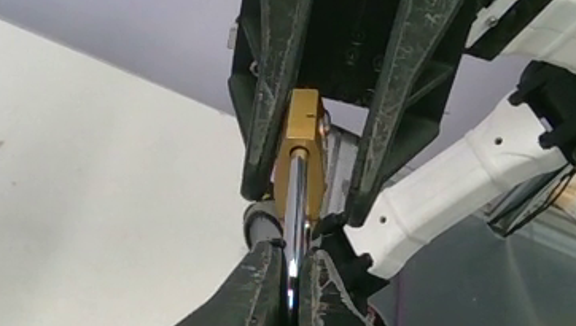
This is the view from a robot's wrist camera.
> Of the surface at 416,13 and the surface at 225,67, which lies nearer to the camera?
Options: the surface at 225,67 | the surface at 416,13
the surface at 416,13
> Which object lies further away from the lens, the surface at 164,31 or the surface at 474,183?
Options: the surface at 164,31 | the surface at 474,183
the surface at 164,31
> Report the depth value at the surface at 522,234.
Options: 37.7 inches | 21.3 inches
37.7 inches
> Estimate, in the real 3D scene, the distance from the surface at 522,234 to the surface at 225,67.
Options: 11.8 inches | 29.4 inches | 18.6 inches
18.6 inches
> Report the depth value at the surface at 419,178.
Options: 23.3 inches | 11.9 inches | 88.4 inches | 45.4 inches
23.3 inches
